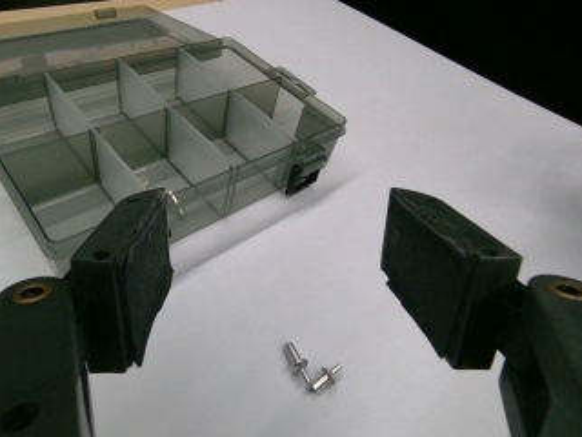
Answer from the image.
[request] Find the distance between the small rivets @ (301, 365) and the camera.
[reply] 7.2 inches.
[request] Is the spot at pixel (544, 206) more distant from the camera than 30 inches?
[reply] No.
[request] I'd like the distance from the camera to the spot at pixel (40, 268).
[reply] 7.3 inches.
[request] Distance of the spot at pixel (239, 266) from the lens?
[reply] 8.5 inches.
